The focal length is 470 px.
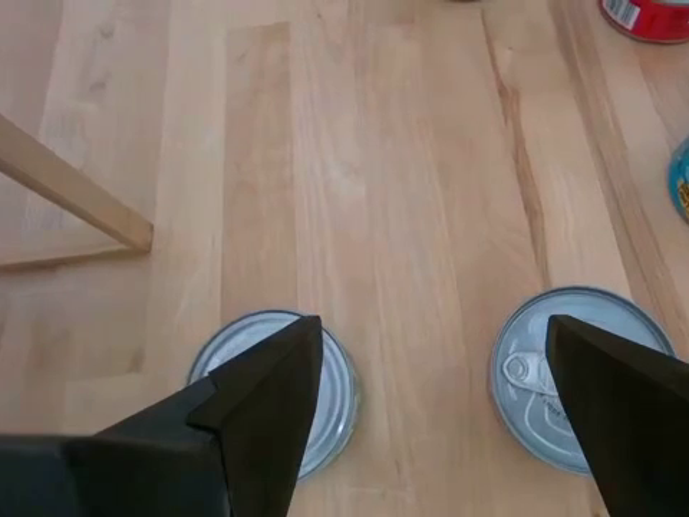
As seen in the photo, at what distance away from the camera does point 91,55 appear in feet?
1.243

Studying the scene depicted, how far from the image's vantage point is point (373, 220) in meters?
0.285

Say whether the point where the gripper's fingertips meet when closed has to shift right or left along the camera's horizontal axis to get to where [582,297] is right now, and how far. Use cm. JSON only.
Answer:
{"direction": "right", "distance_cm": 9.4}

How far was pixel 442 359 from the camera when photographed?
249 millimetres

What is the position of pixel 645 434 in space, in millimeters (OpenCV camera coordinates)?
(47, 28, 68)

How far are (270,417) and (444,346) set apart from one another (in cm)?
18.8

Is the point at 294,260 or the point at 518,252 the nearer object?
the point at 518,252

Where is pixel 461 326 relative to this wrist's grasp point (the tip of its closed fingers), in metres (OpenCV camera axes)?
(0.044, 0.018, 0.145)

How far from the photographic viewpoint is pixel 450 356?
24.8 cm

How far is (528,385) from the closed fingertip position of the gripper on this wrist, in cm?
12.4

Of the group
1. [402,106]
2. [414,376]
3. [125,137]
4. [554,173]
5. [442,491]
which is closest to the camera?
[442,491]

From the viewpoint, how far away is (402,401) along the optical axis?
0.245 meters

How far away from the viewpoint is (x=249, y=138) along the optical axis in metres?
0.324

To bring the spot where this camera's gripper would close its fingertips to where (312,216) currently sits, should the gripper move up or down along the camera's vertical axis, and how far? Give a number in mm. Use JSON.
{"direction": "up", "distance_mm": 46}

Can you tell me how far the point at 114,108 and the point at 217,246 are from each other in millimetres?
146

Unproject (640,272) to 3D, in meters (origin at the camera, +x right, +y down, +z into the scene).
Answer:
(0.165, 0.008, 0.243)

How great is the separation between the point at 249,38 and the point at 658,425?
368mm

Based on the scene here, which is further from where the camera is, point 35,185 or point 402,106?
point 402,106

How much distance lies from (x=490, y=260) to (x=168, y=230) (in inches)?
7.98

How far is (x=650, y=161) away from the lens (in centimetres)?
26.4

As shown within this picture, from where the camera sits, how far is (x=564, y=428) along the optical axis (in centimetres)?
19.7

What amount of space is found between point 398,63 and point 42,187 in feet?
0.741

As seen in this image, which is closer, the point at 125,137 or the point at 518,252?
the point at 518,252

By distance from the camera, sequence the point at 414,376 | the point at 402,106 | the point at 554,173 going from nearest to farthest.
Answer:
the point at 414,376 < the point at 554,173 < the point at 402,106

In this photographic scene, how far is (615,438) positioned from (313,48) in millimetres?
331

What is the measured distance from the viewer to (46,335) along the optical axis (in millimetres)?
300

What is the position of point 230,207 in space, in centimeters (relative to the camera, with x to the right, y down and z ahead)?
(-7.2, -3.3, 30.8)
